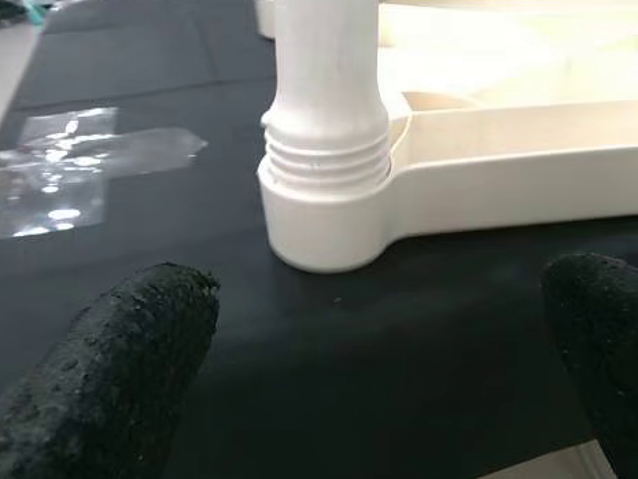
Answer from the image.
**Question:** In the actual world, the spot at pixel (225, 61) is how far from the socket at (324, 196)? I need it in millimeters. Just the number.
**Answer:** 253

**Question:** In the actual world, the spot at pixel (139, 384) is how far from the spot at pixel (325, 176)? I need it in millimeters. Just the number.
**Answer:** 121

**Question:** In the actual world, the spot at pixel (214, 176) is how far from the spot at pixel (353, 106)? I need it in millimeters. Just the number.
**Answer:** 108

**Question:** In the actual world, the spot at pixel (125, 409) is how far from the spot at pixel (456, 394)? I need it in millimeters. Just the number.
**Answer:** 155

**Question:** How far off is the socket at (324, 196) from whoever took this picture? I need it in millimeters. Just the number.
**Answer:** 185

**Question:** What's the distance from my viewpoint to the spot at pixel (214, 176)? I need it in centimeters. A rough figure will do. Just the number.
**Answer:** 26

